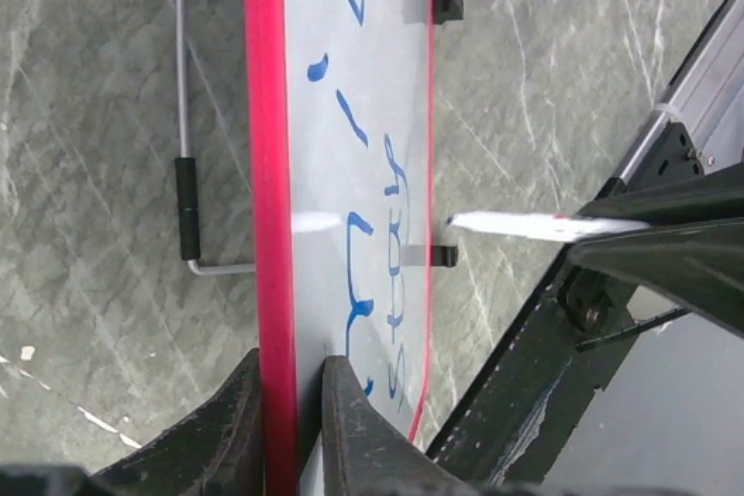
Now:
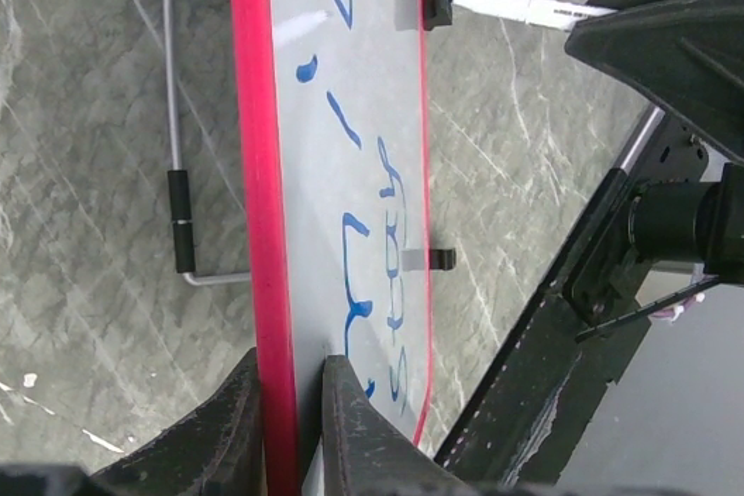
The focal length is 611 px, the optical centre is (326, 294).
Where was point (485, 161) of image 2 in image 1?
[491, 161]
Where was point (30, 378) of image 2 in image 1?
[27, 351]
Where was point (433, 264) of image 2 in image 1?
[434, 260]
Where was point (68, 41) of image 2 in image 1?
[87, 9]
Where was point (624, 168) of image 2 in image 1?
[623, 178]
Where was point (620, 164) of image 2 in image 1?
[620, 173]
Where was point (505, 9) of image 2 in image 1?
moved
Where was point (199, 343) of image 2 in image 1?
[200, 325]
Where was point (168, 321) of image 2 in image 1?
[170, 302]
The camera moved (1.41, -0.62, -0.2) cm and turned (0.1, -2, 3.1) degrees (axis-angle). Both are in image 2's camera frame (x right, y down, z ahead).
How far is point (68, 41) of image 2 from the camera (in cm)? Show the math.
In image 1: (87, 9)
Lens distortion: small
Corrected for the turn = (87, 9) rotated by (-0.1, 2, -3.1) degrees = (97, 27)
Disparity in x = 97 - 68 = 29 px
Pixels from centre = 97 - 326 = -229 px
Depth = (focal length × move right - pixels from centre × move ahead) / disparity = (611 × 1.41 - (-229) × (-0.2)) / 29 = (861.51 - 45.8) / 29 = 815.71 / 29 = 28.1 cm
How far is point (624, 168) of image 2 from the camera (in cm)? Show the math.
In image 1: (623, 178)
Lens distortion: small
Corrected for the turn = (623, 178) rotated by (-0.1, 2, -3.1) degrees = (643, 160)
Disparity in x = 643 - 624 = 19 px
Pixels from centre = 643 - 326 = 317 px
Depth = (focal length × move right - pixels from centre × move ahead) / disparity = (611 × 1.41 - 317 × (-0.2)) / 19 = (861.51 - (-63.4)) / 19 = 924.91 / 19 = 48.7 cm
